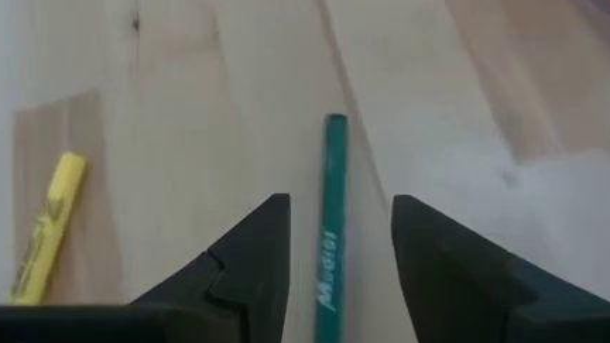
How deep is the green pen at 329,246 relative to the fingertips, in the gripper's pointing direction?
Roughly 3.0 cm

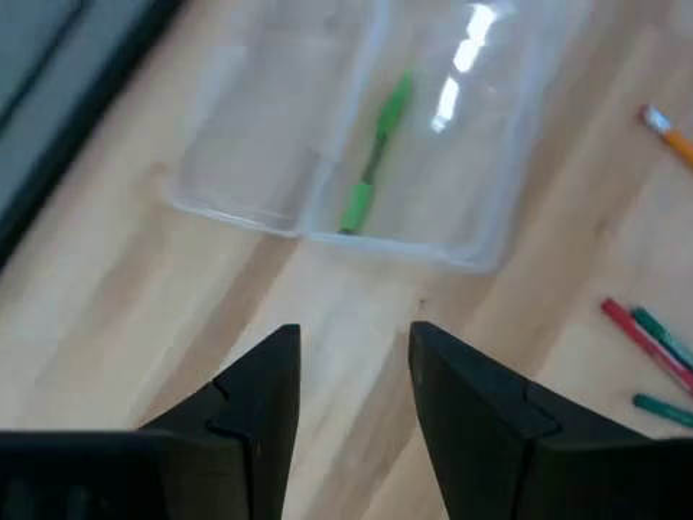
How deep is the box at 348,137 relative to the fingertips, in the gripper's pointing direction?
Roughly 26.3 cm

